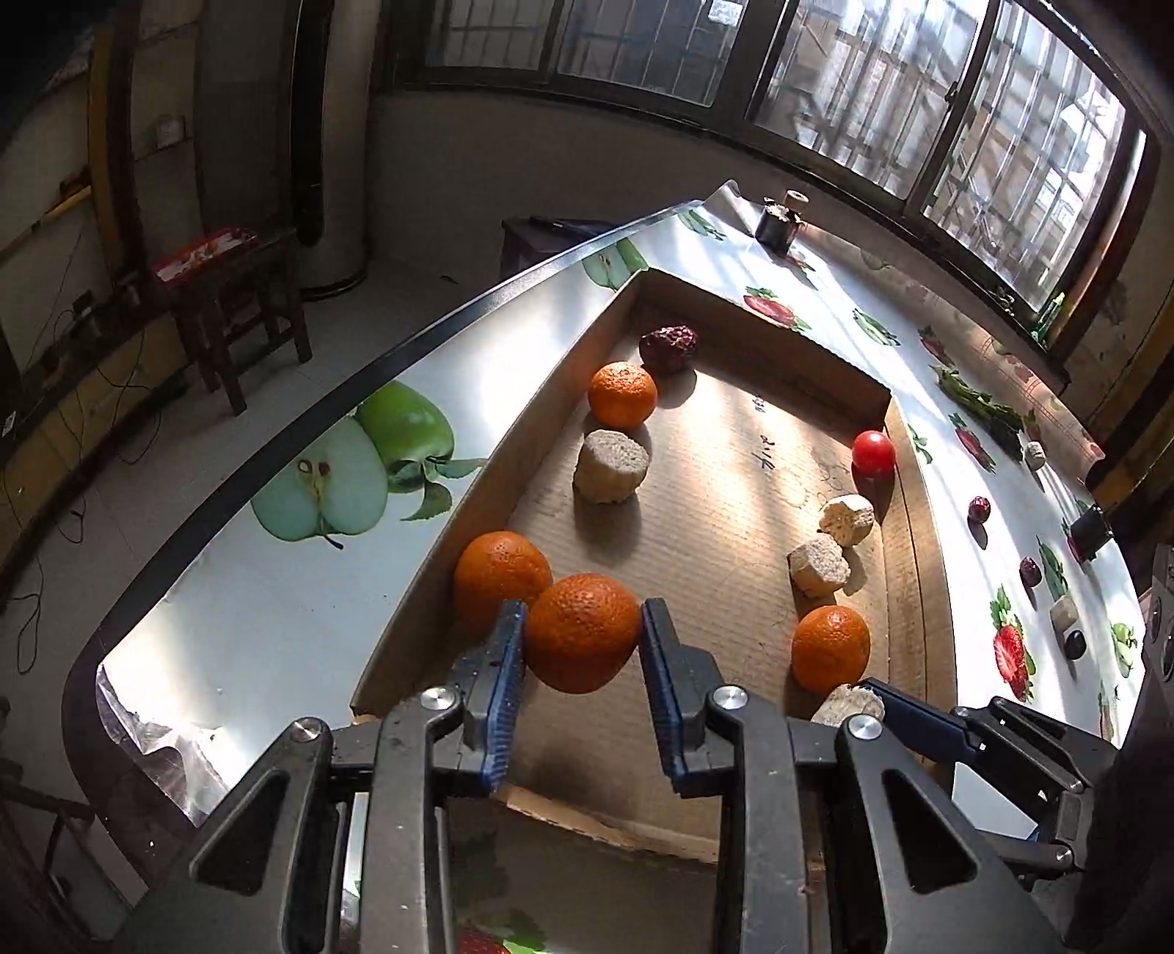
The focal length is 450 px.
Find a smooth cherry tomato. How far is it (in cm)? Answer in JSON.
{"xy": [874, 453], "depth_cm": 23.5}
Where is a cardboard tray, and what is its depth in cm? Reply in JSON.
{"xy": [907, 588], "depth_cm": 18.6}
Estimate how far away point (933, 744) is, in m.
0.105
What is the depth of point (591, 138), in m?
1.071
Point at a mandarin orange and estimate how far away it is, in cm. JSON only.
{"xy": [582, 633], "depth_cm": 10.6}
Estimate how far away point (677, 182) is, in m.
1.081
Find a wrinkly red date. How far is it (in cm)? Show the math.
Location: (668, 347)
Edge pixels: (662, 325), (677, 374)
Size in the image = √((677 − 662)² + (374 − 325)²) = 51 px
True size ≈ 2.9 cm
Distance from the camera = focal length × true size ÷ size in the image = 450 × 2.9 ÷ 51 = 25.6 cm
